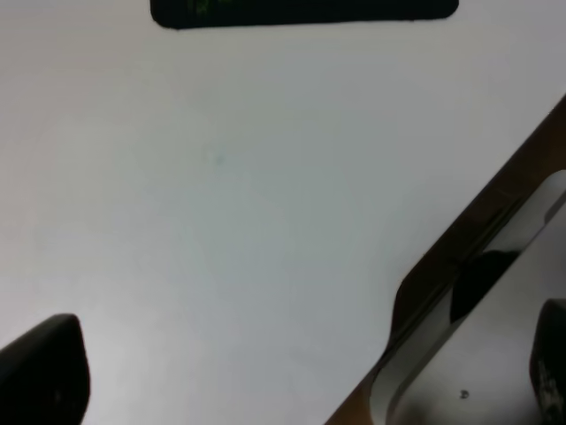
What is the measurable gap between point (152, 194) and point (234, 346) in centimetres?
13.2

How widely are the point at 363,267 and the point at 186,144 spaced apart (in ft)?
0.549

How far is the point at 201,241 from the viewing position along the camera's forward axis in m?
0.410

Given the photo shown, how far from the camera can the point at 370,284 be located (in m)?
0.401

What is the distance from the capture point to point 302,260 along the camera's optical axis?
1.330 feet

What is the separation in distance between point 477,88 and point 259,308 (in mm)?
239

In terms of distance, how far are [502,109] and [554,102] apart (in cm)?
3.9

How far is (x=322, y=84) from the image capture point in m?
0.427

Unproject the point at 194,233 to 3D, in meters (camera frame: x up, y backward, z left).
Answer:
(-0.018, -0.412, 0.067)

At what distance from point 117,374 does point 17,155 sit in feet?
0.613

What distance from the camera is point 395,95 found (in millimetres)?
424

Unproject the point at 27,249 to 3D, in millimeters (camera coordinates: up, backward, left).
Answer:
(-30, -414, 194)

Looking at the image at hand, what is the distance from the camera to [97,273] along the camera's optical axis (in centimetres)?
40.9

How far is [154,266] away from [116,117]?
123 millimetres

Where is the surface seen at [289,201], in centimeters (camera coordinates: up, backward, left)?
(0.7, -41.3, -0.6)

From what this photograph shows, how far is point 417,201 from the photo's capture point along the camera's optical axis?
0.410 metres

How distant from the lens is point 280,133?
1.385 feet

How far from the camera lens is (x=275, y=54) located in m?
0.432
